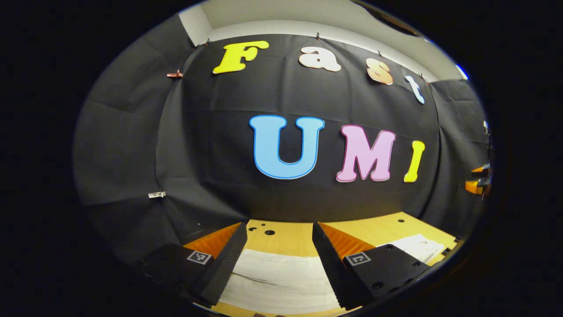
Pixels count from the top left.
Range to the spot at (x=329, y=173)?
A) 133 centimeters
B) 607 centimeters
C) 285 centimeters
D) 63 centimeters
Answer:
D
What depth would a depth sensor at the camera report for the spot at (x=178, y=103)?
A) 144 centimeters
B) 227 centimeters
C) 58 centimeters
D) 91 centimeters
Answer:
C
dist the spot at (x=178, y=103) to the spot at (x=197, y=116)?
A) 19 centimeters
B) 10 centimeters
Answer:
A
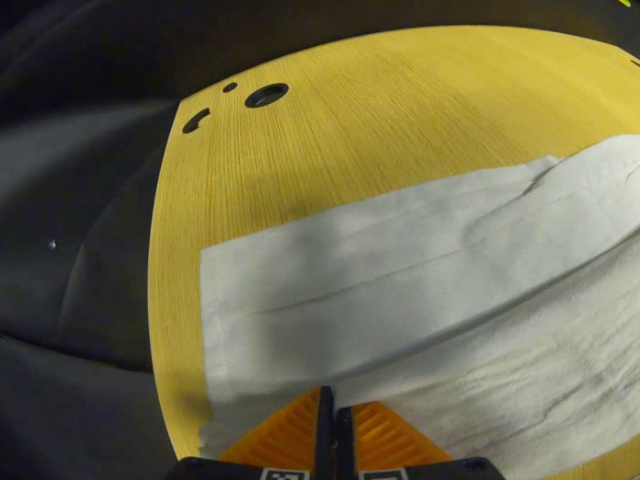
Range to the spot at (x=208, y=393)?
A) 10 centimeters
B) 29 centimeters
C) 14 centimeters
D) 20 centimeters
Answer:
C
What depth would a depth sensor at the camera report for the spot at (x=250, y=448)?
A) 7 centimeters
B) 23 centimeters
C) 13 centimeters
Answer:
A
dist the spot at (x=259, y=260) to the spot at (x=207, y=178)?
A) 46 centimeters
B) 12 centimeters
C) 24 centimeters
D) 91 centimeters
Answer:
B
